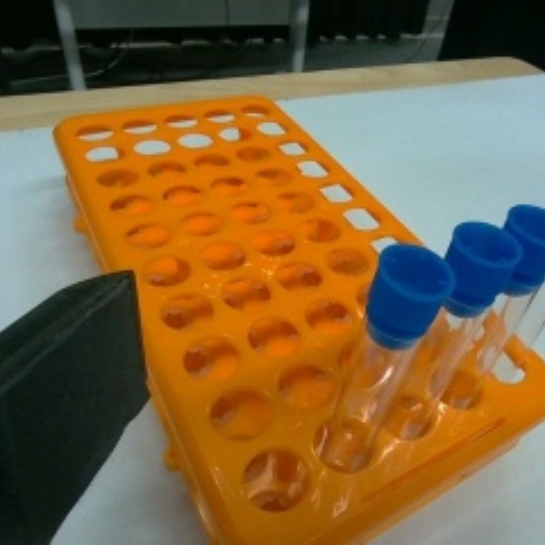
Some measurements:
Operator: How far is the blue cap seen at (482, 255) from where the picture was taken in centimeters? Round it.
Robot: 12 centimetres.
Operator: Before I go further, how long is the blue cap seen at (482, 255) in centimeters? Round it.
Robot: 2 centimetres.
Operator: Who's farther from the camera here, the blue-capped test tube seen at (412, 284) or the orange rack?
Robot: The orange rack.
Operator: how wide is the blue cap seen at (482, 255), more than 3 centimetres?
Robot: No.
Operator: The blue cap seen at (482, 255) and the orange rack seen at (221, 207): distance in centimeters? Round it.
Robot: 14 centimetres.
